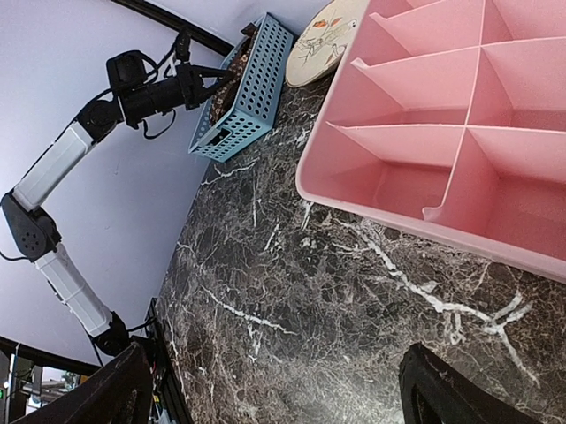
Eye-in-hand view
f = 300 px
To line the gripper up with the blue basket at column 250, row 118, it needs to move 41 mm left.
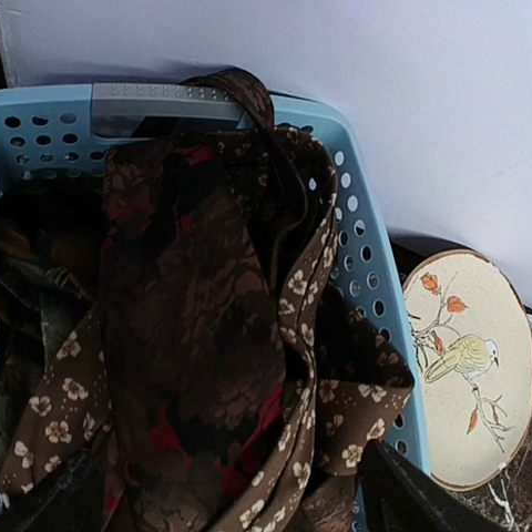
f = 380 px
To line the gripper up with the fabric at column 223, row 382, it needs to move 3 mm left.
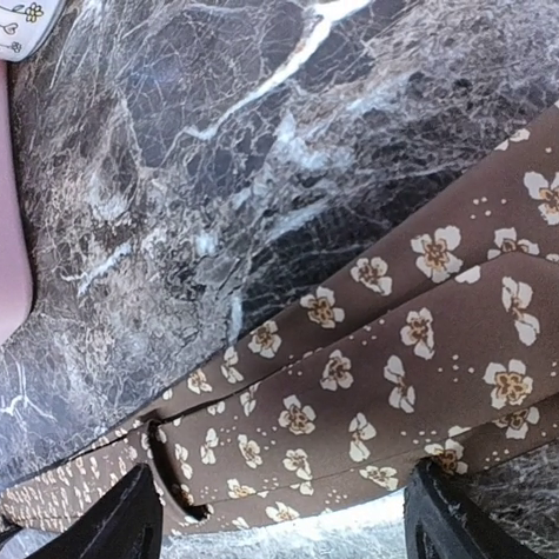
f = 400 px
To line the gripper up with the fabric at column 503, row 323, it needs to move 45 mm right.
